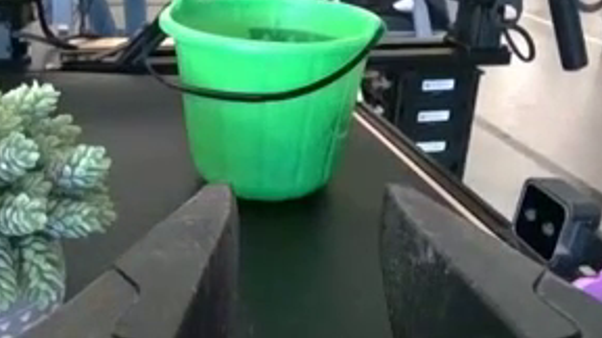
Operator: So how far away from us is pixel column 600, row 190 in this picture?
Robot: Depth: 268.6 cm.
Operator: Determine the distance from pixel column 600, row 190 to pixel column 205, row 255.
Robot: Around 285.2 cm, point to point.
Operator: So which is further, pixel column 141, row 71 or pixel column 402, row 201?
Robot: Pixel column 141, row 71, by depth.
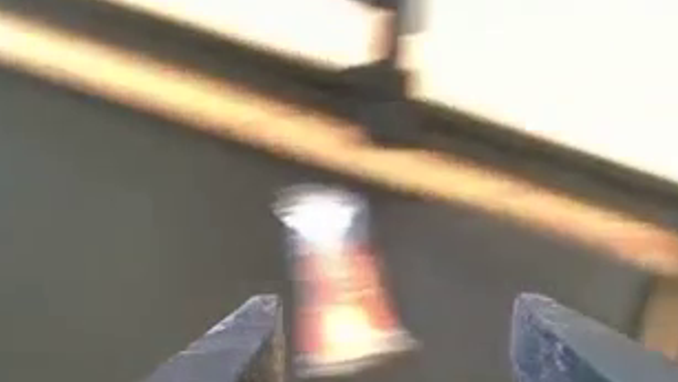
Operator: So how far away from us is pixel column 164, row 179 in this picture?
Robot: Depth: 26.8 cm.
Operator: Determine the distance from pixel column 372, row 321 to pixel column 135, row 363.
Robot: Around 9.1 cm, point to point.
